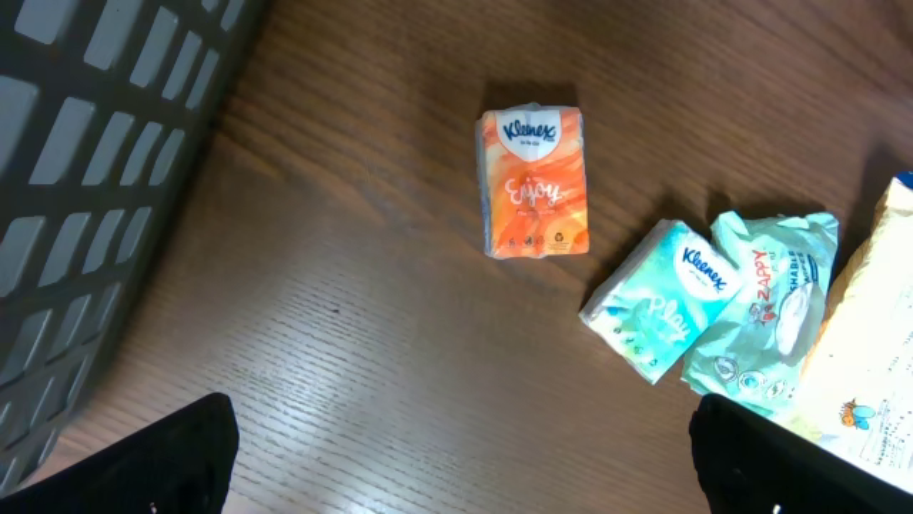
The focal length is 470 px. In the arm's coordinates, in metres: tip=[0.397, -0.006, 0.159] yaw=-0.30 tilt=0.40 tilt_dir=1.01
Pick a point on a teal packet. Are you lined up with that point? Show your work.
Teal packet: pixel (674, 284)
Where the gripper would land: (425, 298)
Offset right in the image ≈ 0.126 m
Offset up in the image ≈ 0.011 m
Image right, in the arm's axes = (cos(yaw), sin(yaw)) = (cos(-0.30), sin(-0.30)) = (0.955, -0.296)
Image up, in the arm's axes = (-sin(yaw), cos(yaw)) = (0.296, 0.955)
Move = offset right * image right + offset up * image up = 0.126 * (0.955, -0.296) + 0.011 * (0.296, 0.955) = (0.124, -0.027) m
Target = tip + move = (0.397, -0.006) + (0.124, -0.027) = (0.521, -0.033) m
Distance to move = sqrt(0.124^2 + (-0.027)^2) = 0.127 m
Lined up (within 0.02 m)? 0.127 >= 0.02, so no
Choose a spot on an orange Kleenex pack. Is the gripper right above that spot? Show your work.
Orange Kleenex pack: pixel (531, 134)
Where the gripper would land: (425, 298)
Offset right in the image ≈ 0.052 m
Offset up in the image ≈ 0.086 m
Image right, in the arm's axes = (cos(yaw), sin(yaw)) = (cos(-0.30), sin(-0.30)) = (0.955, -0.296)
Image up, in the arm's axes = (-sin(yaw), cos(yaw)) = (0.296, 0.955)
Move = offset right * image right + offset up * image up = 0.052 * (0.955, -0.296) + 0.086 * (0.296, 0.955) = (0.075, 0.067) m
Target = tip + move = (0.397, -0.006) + (0.075, 0.067) = (0.472, 0.061) m
Distance to move = sqrt(0.075^2 + 0.067^2) = 0.101 m
Lined up (within 0.02 m)? 0.101 >= 0.02, so no
